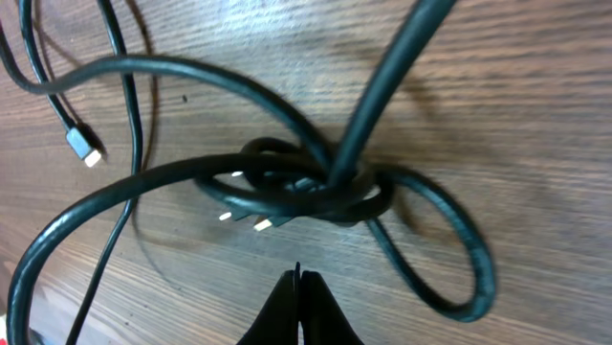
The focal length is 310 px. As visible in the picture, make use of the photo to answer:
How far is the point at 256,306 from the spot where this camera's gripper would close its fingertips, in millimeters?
115

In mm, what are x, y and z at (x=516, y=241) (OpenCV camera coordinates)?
(72, 24, 104)

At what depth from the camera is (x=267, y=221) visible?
0.519 feet

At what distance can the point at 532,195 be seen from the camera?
0.317 ft

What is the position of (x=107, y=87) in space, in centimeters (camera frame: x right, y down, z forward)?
(-11.6, -5.0, 18.2)

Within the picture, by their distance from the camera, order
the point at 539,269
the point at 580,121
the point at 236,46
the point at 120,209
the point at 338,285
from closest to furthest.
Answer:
the point at 580,121
the point at 539,269
the point at 236,46
the point at 338,285
the point at 120,209

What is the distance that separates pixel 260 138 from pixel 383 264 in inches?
3.04

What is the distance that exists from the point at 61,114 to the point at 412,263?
0.797 feet

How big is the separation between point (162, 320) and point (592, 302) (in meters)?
0.299

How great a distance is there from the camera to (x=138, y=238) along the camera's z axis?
0.238 meters

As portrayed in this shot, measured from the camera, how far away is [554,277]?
10.3cm

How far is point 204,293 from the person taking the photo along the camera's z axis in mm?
221

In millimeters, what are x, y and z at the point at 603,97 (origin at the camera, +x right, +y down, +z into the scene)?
(78, -19, 80)

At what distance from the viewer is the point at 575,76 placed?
81mm

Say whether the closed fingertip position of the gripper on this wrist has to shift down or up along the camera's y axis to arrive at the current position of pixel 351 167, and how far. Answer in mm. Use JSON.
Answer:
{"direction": "up", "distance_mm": 36}

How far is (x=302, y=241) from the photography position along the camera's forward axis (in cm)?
15.3

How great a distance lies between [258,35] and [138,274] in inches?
9.29

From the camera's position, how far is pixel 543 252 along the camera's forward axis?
101 mm

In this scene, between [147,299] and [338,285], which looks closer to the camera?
[338,285]

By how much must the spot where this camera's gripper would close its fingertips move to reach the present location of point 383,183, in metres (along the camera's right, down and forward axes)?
(0.029, -0.031, 0.017)

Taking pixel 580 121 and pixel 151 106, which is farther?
pixel 151 106

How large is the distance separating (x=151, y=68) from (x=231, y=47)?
37 millimetres

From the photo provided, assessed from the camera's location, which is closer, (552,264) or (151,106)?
(552,264)

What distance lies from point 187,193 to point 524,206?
0.163m

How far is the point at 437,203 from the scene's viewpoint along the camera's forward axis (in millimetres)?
106

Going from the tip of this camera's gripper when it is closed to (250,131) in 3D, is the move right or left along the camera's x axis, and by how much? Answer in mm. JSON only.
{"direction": "left", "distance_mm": 24}

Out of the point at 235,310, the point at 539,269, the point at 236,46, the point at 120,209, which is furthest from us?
the point at 120,209
